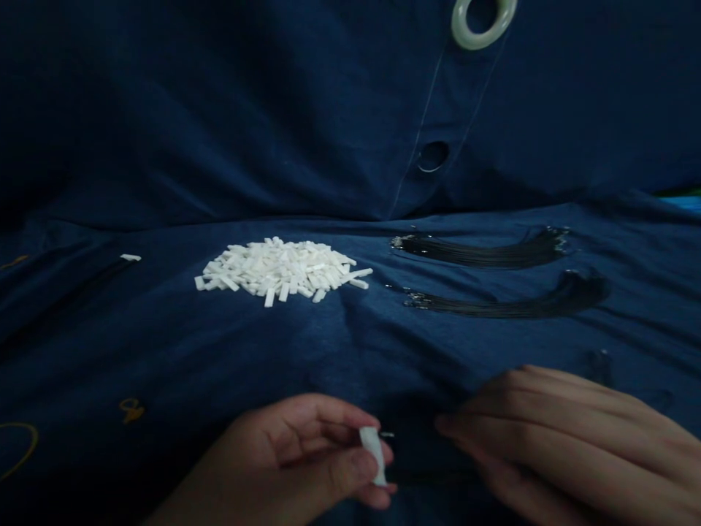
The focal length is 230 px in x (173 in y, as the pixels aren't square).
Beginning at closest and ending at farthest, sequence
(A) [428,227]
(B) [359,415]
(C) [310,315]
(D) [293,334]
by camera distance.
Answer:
(B) [359,415], (D) [293,334], (C) [310,315], (A) [428,227]

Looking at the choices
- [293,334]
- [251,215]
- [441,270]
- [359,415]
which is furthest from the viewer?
[251,215]

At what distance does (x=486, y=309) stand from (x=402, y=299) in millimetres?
93

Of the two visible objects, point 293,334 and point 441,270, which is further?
point 441,270

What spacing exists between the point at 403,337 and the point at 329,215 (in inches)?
11.30

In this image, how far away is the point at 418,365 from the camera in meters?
0.217

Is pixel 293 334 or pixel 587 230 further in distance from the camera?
pixel 587 230

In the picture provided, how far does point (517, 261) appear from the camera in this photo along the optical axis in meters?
0.395

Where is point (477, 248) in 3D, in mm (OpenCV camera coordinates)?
(204, -32, 420)

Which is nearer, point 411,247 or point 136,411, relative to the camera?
point 136,411

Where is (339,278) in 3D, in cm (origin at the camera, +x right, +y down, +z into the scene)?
(-1.5, 2.7, 30.1)

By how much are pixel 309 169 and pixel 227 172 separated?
12.6cm

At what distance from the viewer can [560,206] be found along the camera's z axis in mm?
539

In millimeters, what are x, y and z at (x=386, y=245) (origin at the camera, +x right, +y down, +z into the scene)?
(57, -39, 402)

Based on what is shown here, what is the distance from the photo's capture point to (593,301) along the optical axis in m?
0.322

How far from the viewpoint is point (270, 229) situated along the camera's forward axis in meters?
0.393

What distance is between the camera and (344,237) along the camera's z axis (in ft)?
1.331

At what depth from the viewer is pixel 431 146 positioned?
36.0 cm

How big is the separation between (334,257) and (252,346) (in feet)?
0.605

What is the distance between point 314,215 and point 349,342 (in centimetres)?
29.1

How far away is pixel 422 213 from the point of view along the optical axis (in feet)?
1.600

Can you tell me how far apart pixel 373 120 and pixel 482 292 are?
0.326 meters

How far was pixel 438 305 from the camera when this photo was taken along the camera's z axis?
287mm
